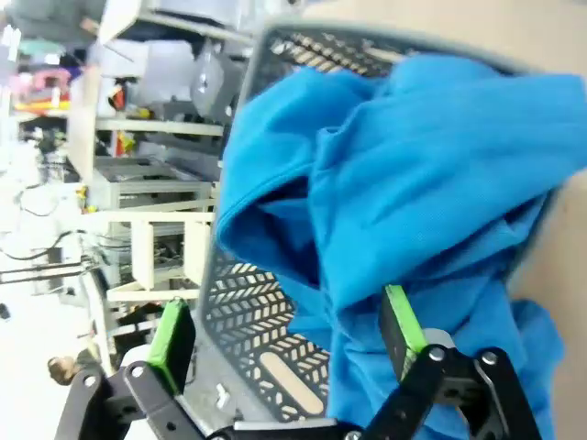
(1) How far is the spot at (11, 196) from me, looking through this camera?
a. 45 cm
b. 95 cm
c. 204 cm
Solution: c.
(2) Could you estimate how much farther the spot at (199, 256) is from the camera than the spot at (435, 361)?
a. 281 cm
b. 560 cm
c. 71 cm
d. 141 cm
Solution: d.
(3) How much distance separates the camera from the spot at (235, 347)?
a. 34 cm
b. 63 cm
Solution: a.
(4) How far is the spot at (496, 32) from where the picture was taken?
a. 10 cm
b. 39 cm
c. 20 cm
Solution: c.
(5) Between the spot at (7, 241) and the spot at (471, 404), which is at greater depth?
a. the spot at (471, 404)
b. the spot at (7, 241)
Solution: b.
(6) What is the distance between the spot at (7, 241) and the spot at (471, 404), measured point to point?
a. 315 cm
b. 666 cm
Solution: a.
